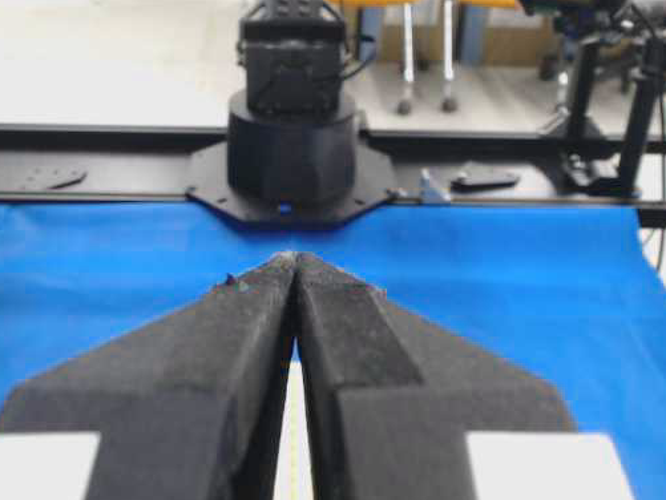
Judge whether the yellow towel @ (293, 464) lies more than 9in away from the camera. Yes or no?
Yes
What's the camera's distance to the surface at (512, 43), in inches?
149.3in
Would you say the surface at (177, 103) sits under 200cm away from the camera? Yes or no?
No
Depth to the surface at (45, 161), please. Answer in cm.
87.0cm
